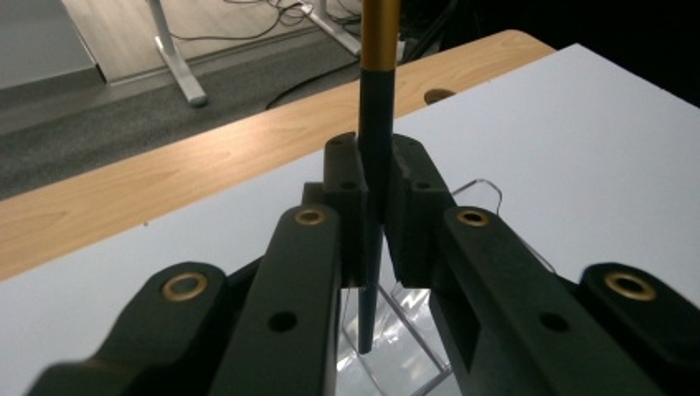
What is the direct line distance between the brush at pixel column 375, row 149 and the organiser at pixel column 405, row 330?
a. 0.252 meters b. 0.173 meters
b. 0.173 meters

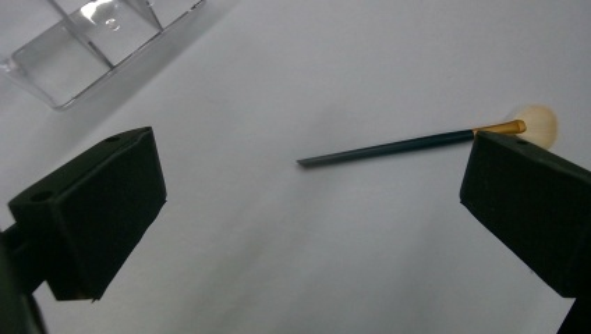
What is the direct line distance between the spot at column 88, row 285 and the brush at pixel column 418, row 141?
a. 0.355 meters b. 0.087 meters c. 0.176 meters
c. 0.176 meters

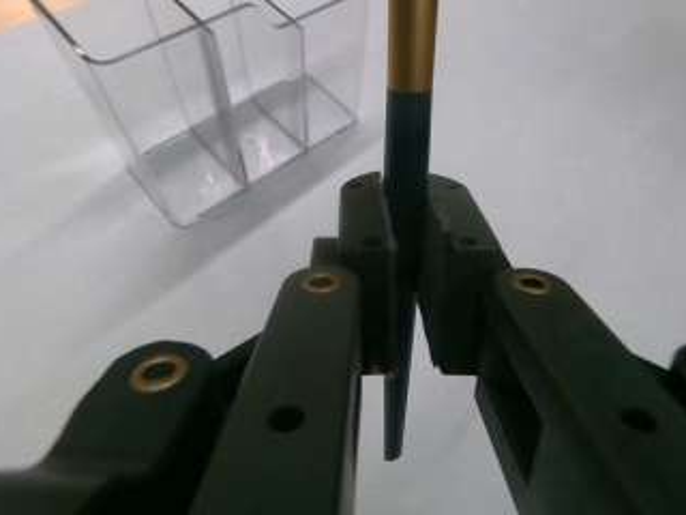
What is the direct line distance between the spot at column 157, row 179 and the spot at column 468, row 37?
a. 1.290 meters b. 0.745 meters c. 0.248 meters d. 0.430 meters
c. 0.248 meters

